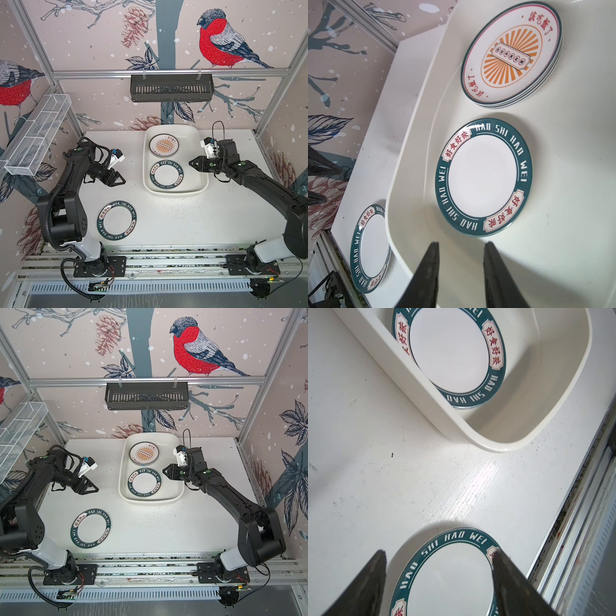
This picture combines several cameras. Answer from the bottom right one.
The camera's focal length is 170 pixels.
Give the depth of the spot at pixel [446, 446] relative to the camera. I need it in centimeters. 25.9cm, roughly.
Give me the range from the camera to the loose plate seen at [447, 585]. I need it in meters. Somewhere near 0.239m.
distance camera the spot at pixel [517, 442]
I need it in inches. That's 8.0in.
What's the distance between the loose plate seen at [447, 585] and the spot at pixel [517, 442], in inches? I get 7.8in.
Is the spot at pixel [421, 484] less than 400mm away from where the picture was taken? Yep
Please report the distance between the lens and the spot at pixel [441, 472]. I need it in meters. Maybe 0.252m.
